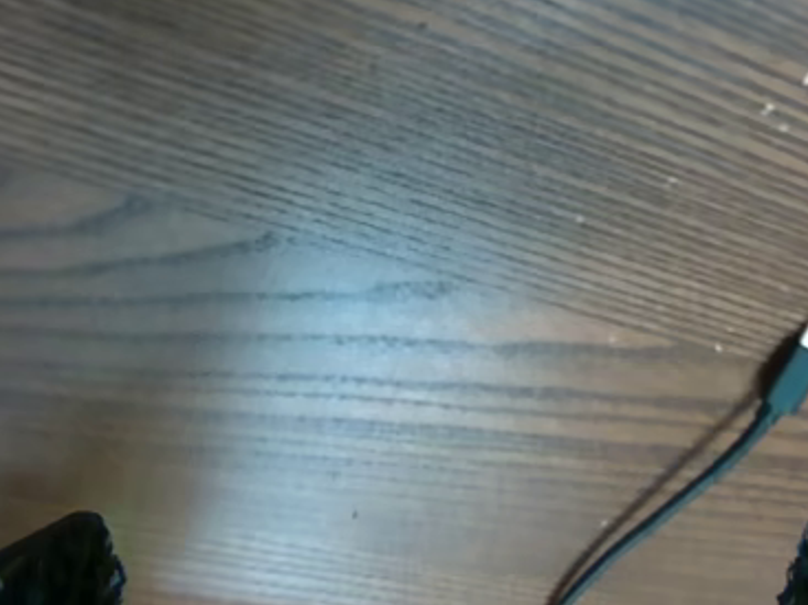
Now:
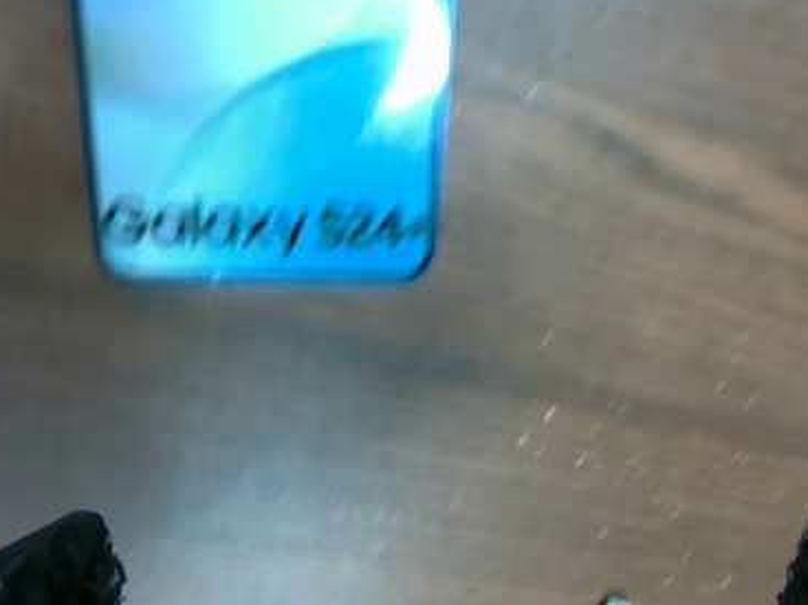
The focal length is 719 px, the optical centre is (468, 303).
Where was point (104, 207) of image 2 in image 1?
out of view
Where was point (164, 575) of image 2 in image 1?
[350, 215]
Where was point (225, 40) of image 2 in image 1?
out of view
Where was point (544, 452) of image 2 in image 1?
[790, 126]
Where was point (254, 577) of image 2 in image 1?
[442, 232]
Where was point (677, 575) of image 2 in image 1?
out of view
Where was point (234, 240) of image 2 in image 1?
out of view
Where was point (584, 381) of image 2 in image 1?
out of view
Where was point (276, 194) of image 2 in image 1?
out of view
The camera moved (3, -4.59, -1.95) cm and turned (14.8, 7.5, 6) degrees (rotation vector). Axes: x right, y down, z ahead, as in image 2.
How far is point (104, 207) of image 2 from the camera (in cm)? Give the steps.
Same point in image 1: out of view, so can't triangulate
Estimated depth ≈ 15.3 cm
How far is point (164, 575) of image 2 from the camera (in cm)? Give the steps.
Same point in image 1: (350, 215)
Lens distortion: small
With the camera's turn undone = (350, 215) rotated by (-14.8, -7.5, -6) degrees = (251, 420)
Shift in y = 420 - 575 = -155 px
Pixels from centre = 420 - 303 = 117 px
Depth = (focal length · move down - pixels from centre · move ahead) / shift = (719 · (-4.59) - 117 · (-1.95)) / (-155) = (-3300.21 - (-228.15)) / (-155) = -3072.06 / (-155) = 19.8 cm
